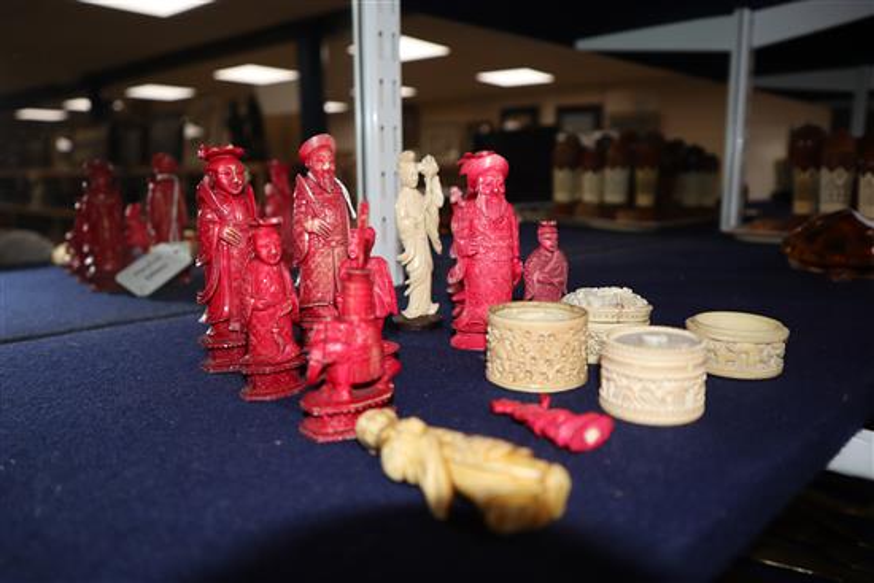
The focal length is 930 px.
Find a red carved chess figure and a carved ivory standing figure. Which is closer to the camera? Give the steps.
Red carved chess figure: pixel (223, 253), depth ≈ 50.6 cm
Carved ivory standing figure: pixel (467, 471), depth ≈ 34.2 cm
Depths: 34.2 < 50.6
Closer: carved ivory standing figure
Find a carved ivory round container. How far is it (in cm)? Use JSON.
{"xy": [653, 375], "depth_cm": 39.8}
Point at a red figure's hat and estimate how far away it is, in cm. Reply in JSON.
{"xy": [482, 166], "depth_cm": 52.7}
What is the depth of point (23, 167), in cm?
78.4
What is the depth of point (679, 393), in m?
0.401
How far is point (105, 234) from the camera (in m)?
0.747
